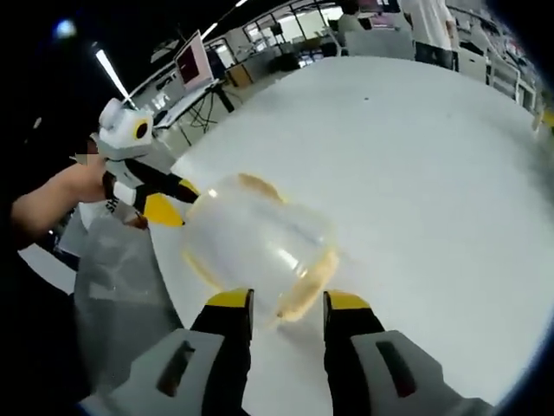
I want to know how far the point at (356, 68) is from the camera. 55.0 centimetres
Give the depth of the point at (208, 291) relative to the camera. 23.0 centimetres
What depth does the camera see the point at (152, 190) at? 16.8 centimetres
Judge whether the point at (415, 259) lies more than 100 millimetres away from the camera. yes
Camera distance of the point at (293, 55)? 364.6 centimetres
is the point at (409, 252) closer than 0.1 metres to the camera no
